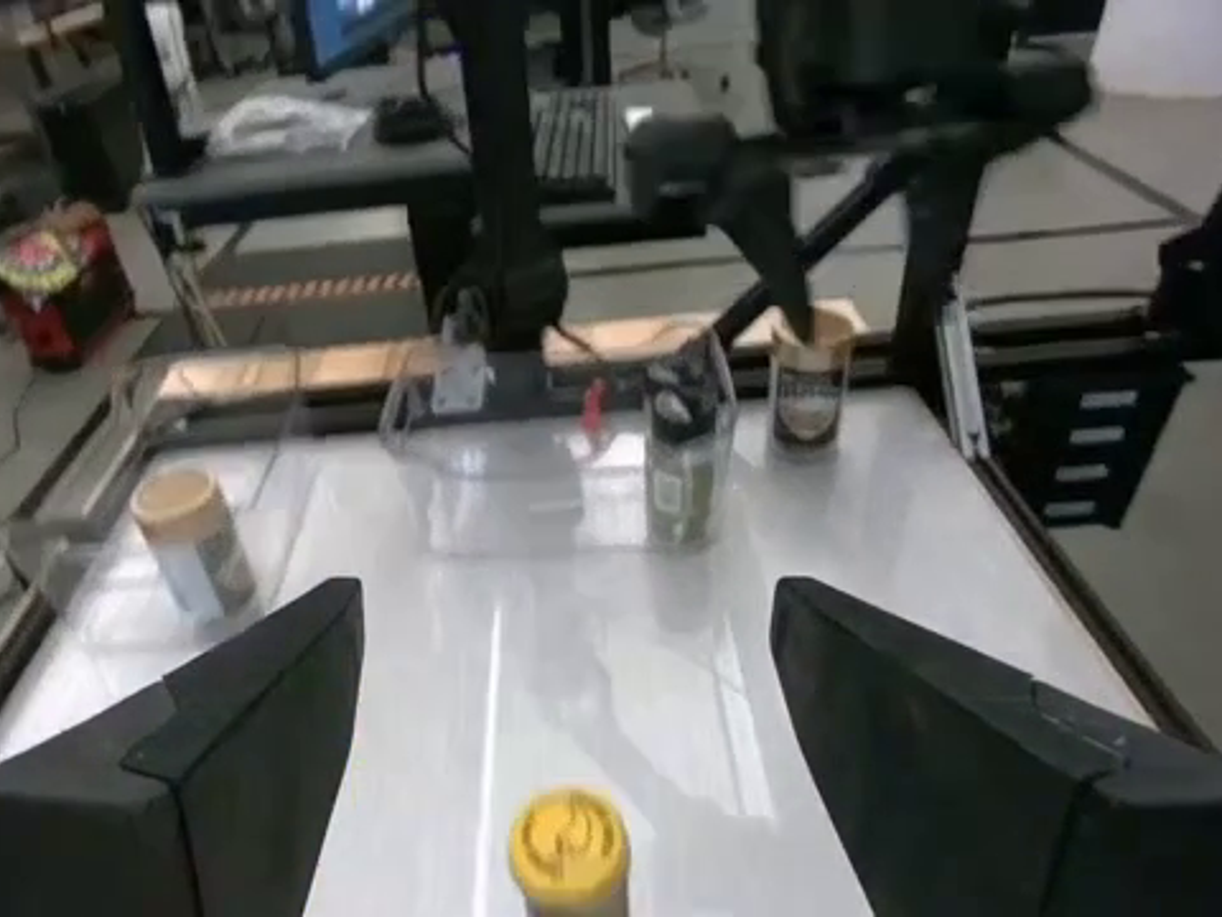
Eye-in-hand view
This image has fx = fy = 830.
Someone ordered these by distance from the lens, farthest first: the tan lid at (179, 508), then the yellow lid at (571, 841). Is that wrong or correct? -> Correct
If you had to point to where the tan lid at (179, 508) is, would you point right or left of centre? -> Left
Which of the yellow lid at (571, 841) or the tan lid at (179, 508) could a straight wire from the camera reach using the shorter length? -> The yellow lid
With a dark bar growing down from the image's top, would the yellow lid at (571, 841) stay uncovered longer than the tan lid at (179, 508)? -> Yes
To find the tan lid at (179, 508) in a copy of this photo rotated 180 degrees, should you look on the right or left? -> Right
